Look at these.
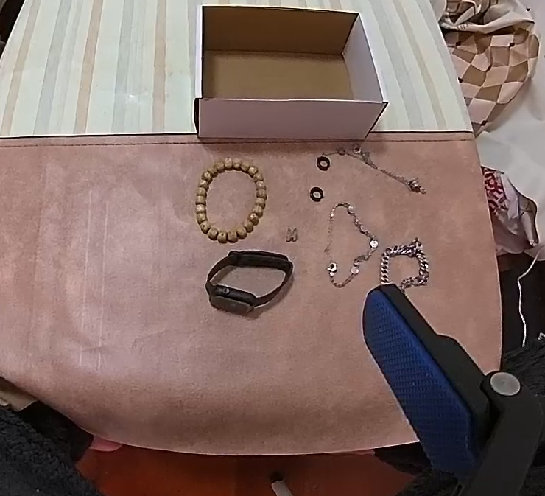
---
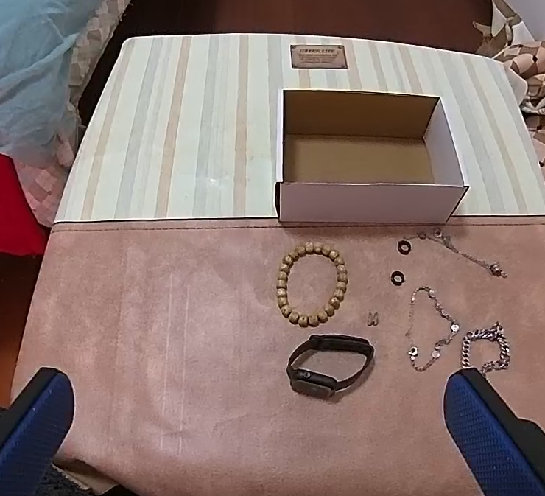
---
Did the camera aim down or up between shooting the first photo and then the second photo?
up
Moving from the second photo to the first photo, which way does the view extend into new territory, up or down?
down
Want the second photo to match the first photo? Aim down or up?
down
